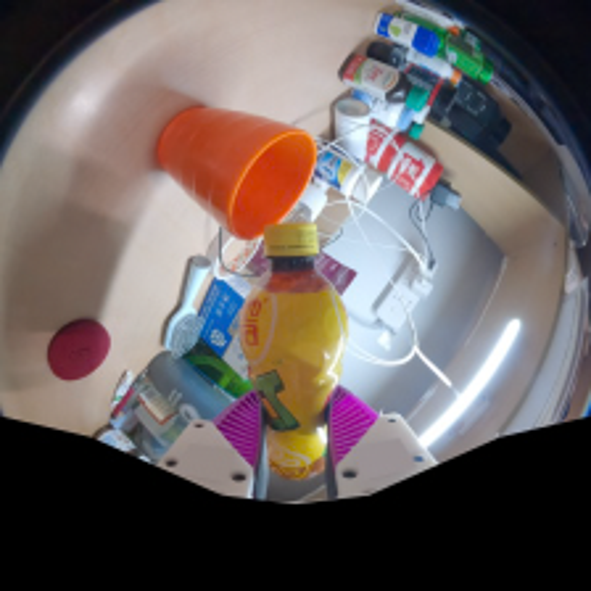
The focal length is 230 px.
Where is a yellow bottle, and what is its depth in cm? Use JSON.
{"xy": [294, 328], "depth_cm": 9.4}
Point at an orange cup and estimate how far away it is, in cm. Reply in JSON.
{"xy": [254, 180], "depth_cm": 15.6}
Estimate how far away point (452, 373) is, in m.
0.406
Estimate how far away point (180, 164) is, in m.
0.110
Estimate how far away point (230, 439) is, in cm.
8.3
